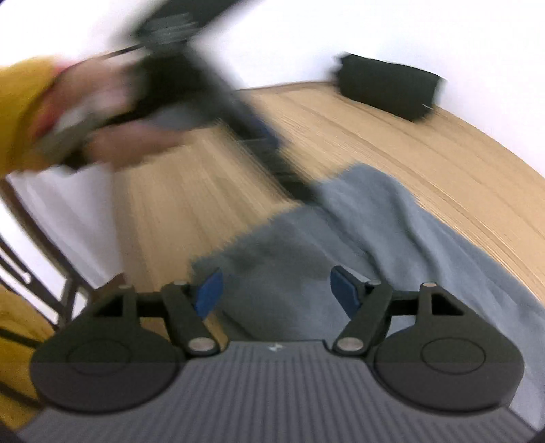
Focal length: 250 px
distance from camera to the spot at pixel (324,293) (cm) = 18.2
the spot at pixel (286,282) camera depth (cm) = 18.8
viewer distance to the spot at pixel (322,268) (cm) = 19.9
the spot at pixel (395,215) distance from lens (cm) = 24.9
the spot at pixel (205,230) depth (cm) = 22.5
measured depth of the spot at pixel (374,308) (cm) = 7.8
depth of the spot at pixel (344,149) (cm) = 35.9
